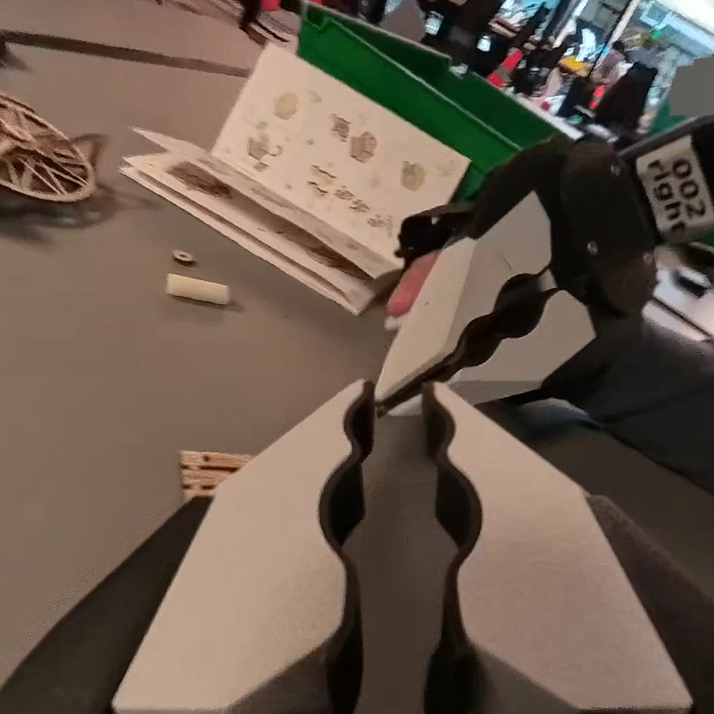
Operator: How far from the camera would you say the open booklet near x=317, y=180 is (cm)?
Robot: 42.7 cm
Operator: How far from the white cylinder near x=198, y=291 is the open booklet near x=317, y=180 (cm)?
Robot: 17.4 cm
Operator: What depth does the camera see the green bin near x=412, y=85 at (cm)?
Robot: 42.7 cm
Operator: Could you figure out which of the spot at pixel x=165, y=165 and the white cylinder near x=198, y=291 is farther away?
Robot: The spot at pixel x=165, y=165
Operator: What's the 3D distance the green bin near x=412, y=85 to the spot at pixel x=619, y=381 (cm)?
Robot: 25.3 cm
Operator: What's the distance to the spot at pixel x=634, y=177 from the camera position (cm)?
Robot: 25.0 cm
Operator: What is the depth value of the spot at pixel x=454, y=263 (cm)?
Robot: 19.6 cm
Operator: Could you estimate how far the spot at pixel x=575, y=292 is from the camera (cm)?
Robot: 22.8 cm
